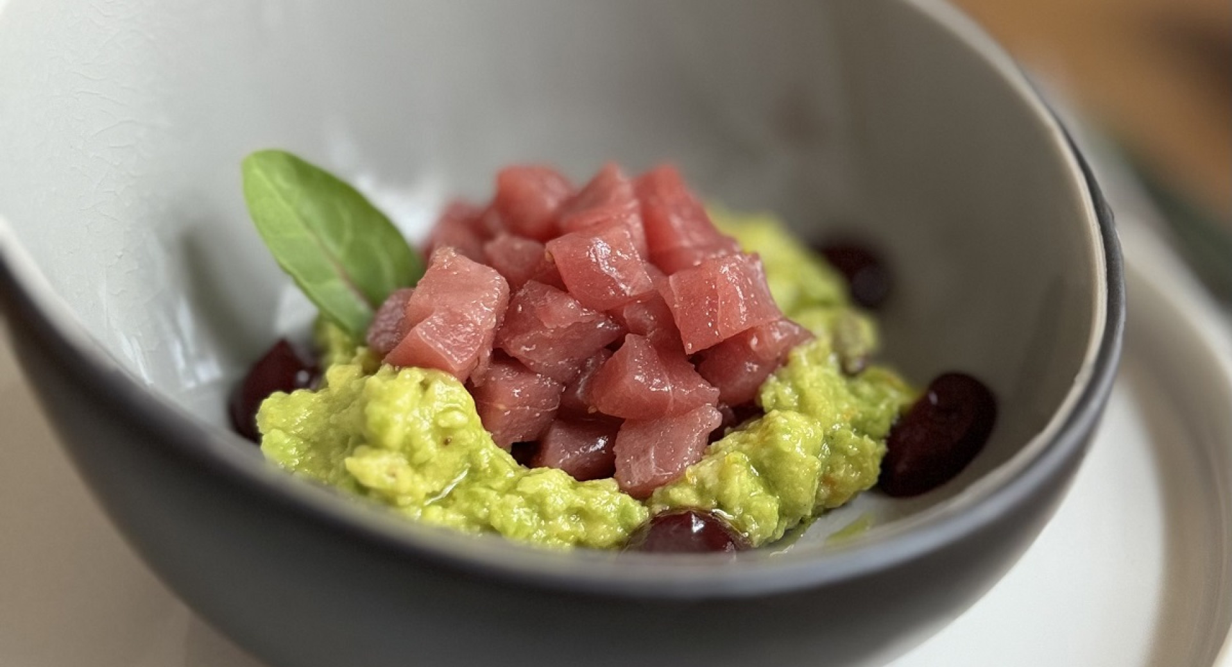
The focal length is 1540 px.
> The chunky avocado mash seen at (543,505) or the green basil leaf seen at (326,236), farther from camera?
green basil leaf
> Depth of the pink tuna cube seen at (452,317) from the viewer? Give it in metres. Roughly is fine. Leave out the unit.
0.19
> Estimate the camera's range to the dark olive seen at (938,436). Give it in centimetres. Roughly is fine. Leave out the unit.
21
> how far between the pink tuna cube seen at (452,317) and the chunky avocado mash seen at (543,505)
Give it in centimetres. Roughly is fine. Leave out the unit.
3
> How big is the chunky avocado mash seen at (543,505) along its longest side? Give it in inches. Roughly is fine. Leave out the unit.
3
